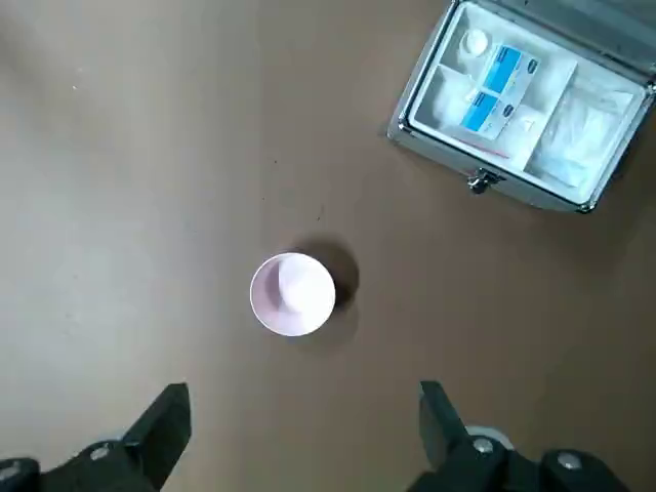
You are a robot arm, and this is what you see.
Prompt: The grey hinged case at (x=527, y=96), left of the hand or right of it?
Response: Right

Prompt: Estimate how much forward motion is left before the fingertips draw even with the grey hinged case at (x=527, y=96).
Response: Around 0.317 metres

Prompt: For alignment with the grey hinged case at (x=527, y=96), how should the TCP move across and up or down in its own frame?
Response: Right by 0.232 metres; up by 0.191 metres

